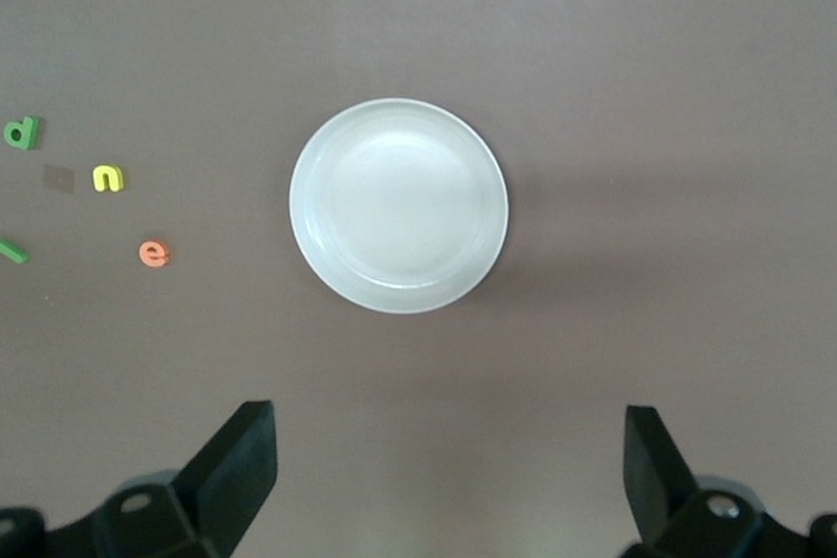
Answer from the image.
To bring the tool in line with the plate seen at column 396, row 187, nudge it left.
The approach depth from the fingertips to the plate is about 39.4 centimetres.
As shown by the wrist cam, the gripper reaches the plate in aim by moving up.
